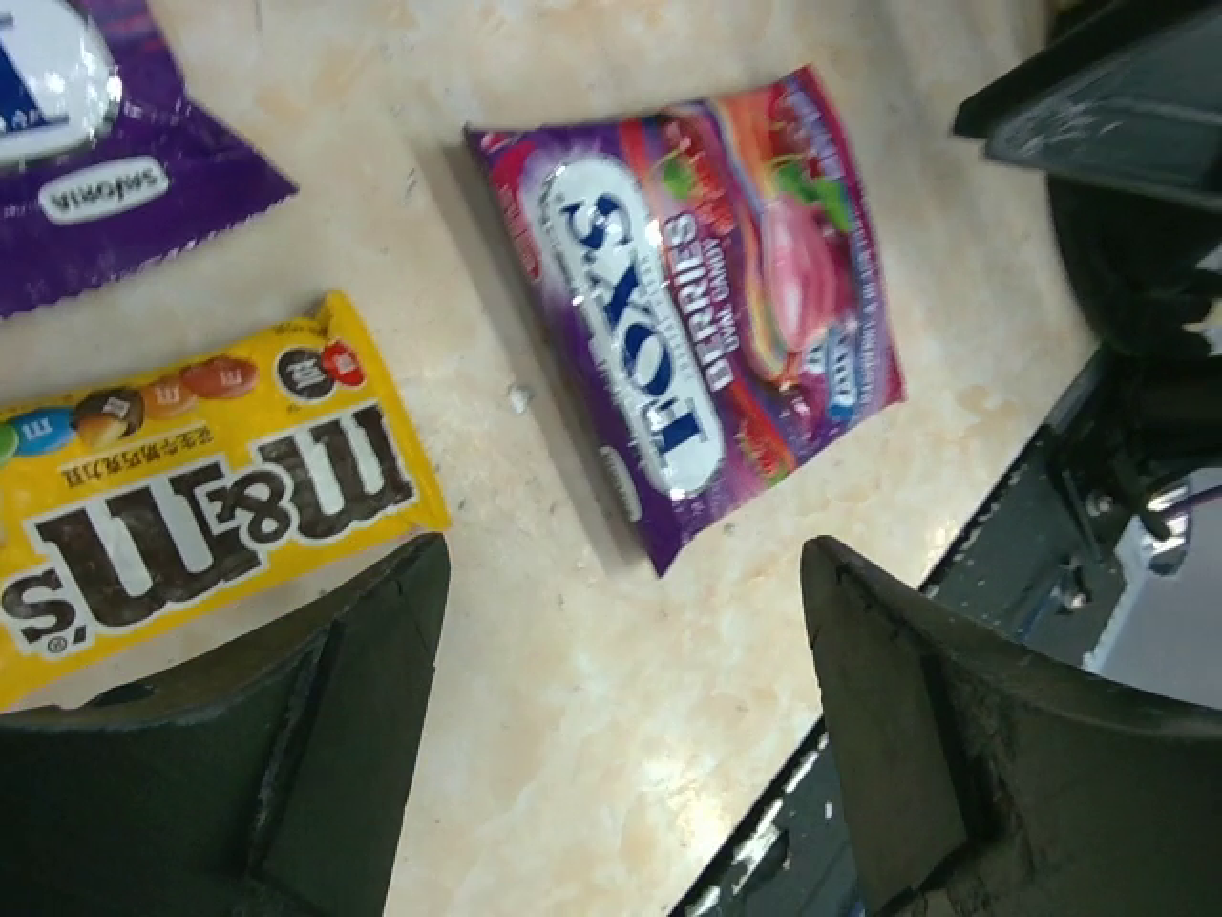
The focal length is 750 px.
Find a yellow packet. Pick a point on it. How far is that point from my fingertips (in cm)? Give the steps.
Where the fingertips would meet: pixel (625, 556), depth: about 14.9 cm
Yellow packet: pixel (167, 495), depth: about 14.6 cm
Ahead = object depth - fingertip depth = 14.6 - 14.9 = -0.3 cm
Right of the fingertips: about -9.0 cm
Down from the fingertips: about -1.2 cm
Distance = sqrt(ahead^2 + right^2 + down^2) = sqrt((-0.3)^2 + (-9.0)^2 + (-1.2)^2) = 9.1 cm
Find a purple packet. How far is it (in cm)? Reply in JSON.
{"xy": [694, 239], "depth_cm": 22.2}
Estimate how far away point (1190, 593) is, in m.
0.483
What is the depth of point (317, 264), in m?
0.186
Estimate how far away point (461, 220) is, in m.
0.209
